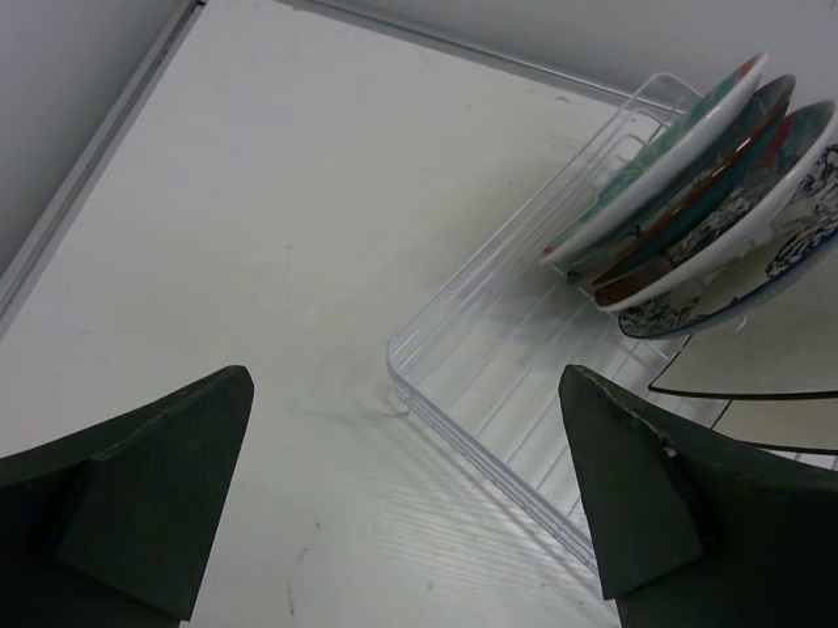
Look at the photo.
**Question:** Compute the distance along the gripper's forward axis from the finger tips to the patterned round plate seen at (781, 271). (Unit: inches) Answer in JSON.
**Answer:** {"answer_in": 4.7}

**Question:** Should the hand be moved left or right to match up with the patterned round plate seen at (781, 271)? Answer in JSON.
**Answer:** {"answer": "right"}

